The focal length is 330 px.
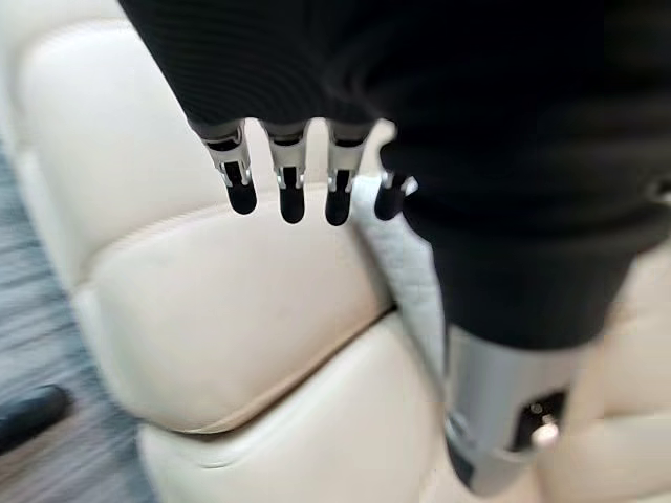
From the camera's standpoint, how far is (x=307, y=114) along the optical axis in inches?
3.41

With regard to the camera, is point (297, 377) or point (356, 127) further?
point (297, 377)

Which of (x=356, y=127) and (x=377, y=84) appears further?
(x=356, y=127)

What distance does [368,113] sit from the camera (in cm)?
8.4

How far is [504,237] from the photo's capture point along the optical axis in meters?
0.054

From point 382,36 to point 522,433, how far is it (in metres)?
0.083

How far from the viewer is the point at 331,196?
0.184m

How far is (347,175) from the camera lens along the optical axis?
159mm

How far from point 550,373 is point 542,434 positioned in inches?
0.65

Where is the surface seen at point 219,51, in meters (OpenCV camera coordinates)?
(-0.024, -0.043, 0.064)

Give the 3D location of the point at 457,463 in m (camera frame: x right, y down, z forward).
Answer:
(0.029, 0.050, 0.085)

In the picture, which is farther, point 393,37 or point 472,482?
point 472,482

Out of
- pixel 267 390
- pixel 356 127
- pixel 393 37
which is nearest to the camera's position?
pixel 393 37

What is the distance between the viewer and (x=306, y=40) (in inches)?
2.28

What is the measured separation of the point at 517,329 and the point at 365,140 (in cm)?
9.4

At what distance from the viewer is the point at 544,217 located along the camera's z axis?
0.052m

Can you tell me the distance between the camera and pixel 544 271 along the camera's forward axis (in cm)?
5.5

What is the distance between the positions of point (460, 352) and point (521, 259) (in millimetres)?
29

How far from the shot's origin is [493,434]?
0.251ft

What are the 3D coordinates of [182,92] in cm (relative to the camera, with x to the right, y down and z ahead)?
(-3.8, -4.3, 7.9)

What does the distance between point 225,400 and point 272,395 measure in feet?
0.171

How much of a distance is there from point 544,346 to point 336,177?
125 mm

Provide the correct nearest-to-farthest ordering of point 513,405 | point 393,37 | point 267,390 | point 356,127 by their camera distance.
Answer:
1. point 393,37
2. point 513,405
3. point 356,127
4. point 267,390
